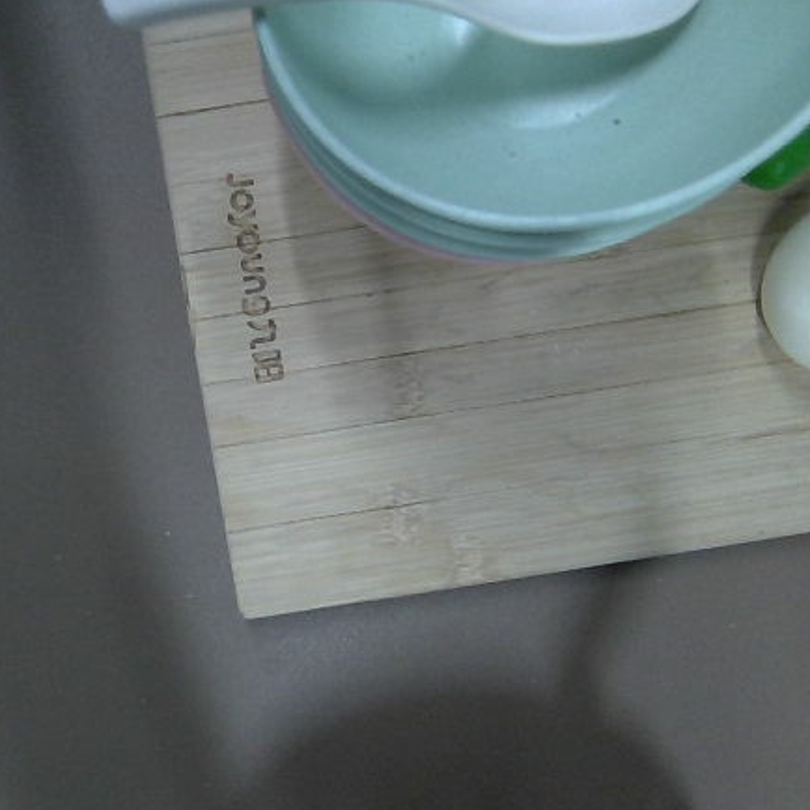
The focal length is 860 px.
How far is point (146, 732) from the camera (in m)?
0.333
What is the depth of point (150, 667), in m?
0.329
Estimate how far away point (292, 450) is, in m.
0.301
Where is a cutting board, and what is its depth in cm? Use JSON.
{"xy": [430, 424], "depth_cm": 30.0}
